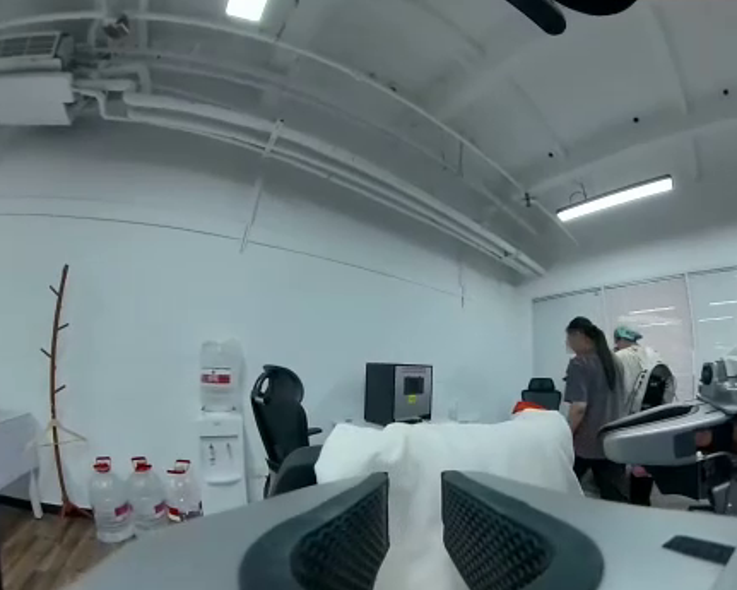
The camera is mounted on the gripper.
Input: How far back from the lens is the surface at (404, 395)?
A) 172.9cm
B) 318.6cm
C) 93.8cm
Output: A
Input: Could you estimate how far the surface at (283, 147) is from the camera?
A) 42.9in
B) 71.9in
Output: B
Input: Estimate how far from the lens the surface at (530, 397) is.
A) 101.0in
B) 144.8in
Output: A
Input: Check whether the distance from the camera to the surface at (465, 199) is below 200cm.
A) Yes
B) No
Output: B
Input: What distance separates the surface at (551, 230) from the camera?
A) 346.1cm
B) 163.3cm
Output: A
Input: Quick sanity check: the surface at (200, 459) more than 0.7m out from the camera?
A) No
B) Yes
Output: B
